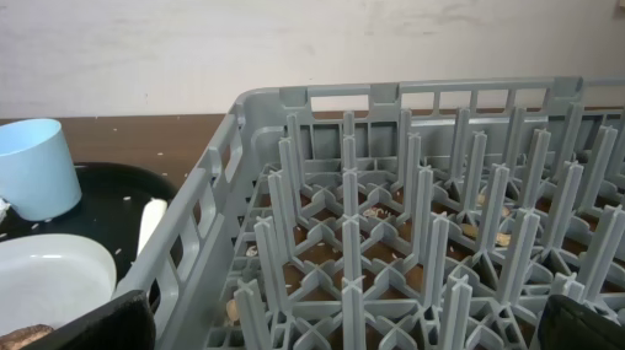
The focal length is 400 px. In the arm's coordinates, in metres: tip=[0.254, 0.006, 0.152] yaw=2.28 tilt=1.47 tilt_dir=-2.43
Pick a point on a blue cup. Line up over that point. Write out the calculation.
Blue cup: at (17, 154)
Where the gripper would land: below the picture
Error right in the picture ≈ -0.294 m
Error up in the picture ≈ 0.244 m
Picture right, in the arm's axes = (cos(yaw), sin(yaw)) = (cos(2.28), sin(2.28)) = (-0.651, 0.759)
Picture up, in the arm's axes = (-sin(yaw), cos(yaw)) = (-0.759, -0.651)
Move = error right × picture right + error up × picture up = -0.294 × (-0.651, 0.759) + 0.244 × (-0.759, -0.651) = (0.006, -0.382) m
Goal = tip + move = (0.254, 0.006) + (0.006, -0.382) = (0.260, -0.376) m
Length of the move = √(0.006² + (-0.382)²) = 0.382 m
Lined up to begin with (within 0.02 m)? 0.382 ≥ 0.02, so no
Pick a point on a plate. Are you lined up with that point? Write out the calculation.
Plate: at (37, 279)
Where the gripper would land: below the picture
Error right in the picture ≈ -0.257 m
Error up in the picture ≈ 0.167 m
Picture right, in the arm's axes = (cos(yaw), sin(yaw)) = (cos(2.28), sin(2.28)) = (-0.651, 0.759)
Picture up, in the arm's axes = (-sin(yaw), cos(yaw)) = (-0.759, -0.651)
Move = error right × picture right + error up × picture up = -0.257 × (-0.651, 0.759) + 0.167 × (-0.759, -0.651) = (0.041, -0.304) m
Goal = tip + move = (0.254, 0.006) + (0.041, -0.304) = (0.295, -0.298) m
Length of the move = √(0.041² + (-0.304)²) = 0.307 m
Lined up (within 0.02 m)? 0.307 ≥ 0.02, so no
